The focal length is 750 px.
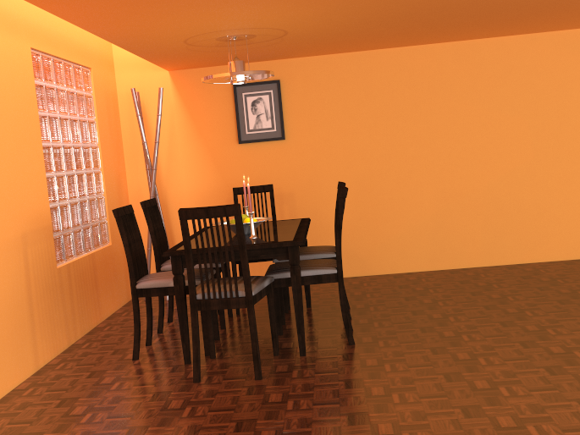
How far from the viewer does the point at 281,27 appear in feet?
14.1

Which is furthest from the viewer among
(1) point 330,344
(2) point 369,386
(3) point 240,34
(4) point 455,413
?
(3) point 240,34

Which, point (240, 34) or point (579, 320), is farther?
point (240, 34)

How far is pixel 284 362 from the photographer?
361 centimetres

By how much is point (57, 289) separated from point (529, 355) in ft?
8.34

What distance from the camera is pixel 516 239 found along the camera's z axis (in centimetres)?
577

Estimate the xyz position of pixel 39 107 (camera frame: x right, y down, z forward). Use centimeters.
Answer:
(-143, -62, 425)

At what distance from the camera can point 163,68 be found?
579 centimetres

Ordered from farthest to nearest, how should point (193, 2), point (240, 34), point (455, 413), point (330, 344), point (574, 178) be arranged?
point (574, 178) → point (240, 34) → point (330, 344) → point (193, 2) → point (455, 413)

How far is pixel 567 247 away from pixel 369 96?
1892 mm

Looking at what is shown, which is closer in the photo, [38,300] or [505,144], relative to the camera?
[38,300]

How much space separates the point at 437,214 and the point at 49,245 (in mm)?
2959

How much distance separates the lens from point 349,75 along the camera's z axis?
5.72m

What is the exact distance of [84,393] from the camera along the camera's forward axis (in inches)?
134

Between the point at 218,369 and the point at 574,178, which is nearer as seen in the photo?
the point at 218,369

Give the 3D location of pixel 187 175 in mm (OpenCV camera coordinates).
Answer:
(-800, -327, 5850)

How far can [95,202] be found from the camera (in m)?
5.10

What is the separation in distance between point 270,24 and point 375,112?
176 centimetres

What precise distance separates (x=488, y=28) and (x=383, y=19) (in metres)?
1.12

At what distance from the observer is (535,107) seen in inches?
223

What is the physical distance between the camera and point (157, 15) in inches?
142

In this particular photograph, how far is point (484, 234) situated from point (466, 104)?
99 cm

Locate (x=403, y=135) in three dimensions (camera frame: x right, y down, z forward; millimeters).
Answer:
(861, -620, 5739)
